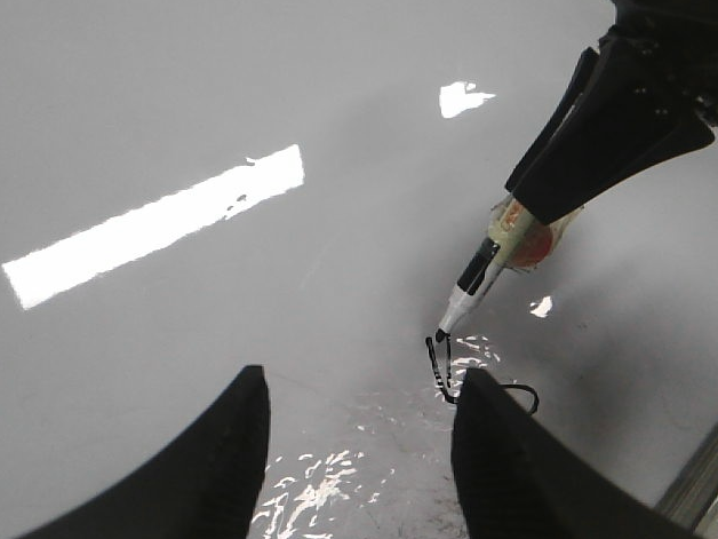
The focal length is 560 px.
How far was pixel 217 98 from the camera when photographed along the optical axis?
0.941ft

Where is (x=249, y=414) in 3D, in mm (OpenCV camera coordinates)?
(-19, 25, 98)

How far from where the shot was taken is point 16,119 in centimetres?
24.2

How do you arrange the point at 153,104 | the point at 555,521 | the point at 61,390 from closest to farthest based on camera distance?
the point at 555,521
the point at 61,390
the point at 153,104

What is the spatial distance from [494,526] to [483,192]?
272 mm

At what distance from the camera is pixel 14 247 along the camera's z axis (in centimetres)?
22.1

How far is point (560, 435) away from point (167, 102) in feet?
0.845

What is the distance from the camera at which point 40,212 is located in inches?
9.06

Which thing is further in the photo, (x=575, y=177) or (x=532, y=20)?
(x=532, y=20)

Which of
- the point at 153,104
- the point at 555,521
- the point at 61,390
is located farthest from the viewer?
the point at 153,104

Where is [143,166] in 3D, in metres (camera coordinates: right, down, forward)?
(-0.098, -0.047, 0.257)

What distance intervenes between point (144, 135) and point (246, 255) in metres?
0.074

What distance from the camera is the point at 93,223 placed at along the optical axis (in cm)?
23.9

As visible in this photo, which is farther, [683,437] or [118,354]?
[683,437]

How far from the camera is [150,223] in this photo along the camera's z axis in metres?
0.249

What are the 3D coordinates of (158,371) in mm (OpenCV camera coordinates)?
(-78, 39, 223)

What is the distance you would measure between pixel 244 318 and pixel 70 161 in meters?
0.101

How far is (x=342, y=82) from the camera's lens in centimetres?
32.6

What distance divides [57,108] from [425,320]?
19.8 cm

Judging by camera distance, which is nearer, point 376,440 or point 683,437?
point 376,440

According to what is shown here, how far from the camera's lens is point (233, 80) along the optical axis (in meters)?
0.295

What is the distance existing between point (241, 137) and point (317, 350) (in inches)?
4.51

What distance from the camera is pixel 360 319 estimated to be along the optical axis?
0.888 feet
